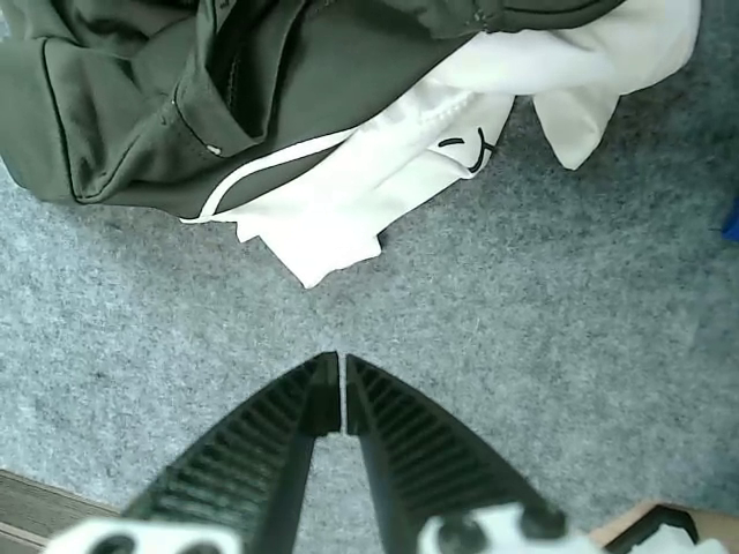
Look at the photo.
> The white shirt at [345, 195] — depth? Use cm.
approx. 20.3 centimeters
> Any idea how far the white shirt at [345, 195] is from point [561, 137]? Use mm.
approx. 85 millimeters
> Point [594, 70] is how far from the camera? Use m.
approx. 0.168 meters
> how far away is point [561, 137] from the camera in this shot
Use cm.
approx. 19.8 centimeters
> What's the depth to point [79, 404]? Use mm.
approx. 285 millimeters
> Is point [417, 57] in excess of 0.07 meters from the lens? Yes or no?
yes
